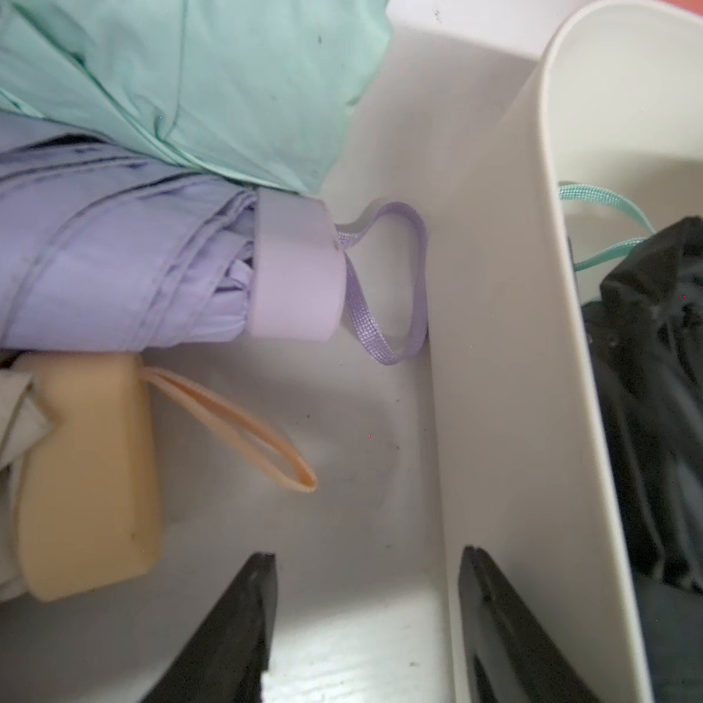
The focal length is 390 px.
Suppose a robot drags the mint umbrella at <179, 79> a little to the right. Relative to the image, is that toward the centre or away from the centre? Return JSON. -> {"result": "toward the centre"}
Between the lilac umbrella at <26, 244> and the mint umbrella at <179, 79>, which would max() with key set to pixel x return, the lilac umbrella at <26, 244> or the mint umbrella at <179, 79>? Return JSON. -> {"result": "the mint umbrella"}
